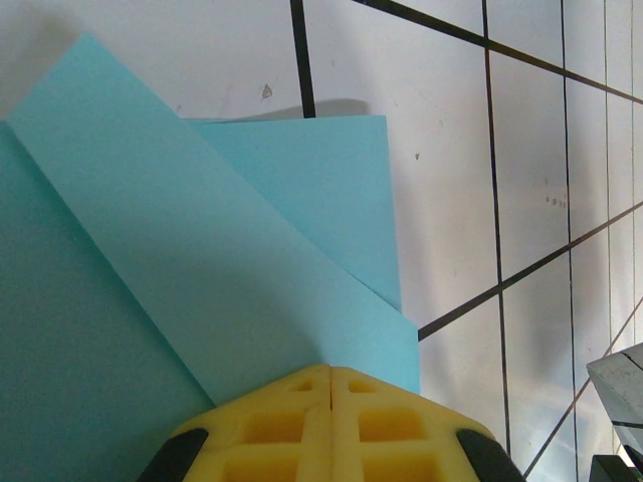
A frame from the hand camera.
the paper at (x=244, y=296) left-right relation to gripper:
left
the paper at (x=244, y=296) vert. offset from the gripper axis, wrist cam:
up: 0.026 meters
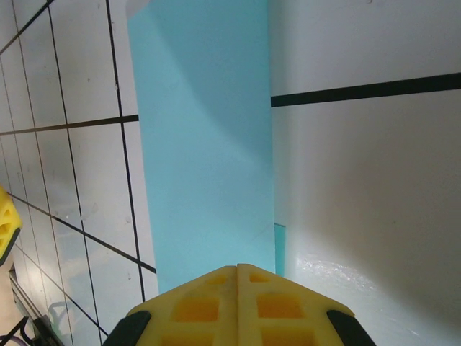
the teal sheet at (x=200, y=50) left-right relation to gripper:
left
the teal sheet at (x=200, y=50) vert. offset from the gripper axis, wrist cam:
up: 0.066 meters
